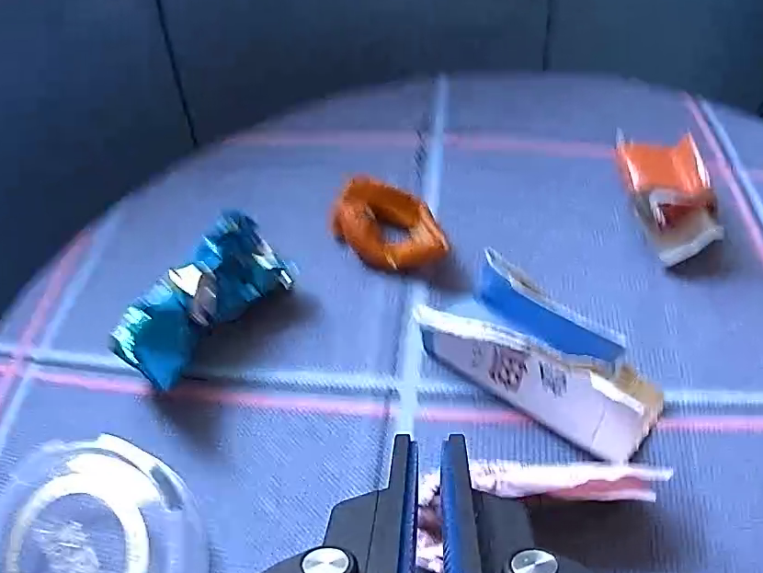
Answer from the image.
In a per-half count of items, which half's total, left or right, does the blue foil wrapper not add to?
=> right
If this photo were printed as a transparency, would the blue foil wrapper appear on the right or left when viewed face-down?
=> right
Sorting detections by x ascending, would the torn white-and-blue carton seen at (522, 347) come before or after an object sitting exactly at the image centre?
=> after
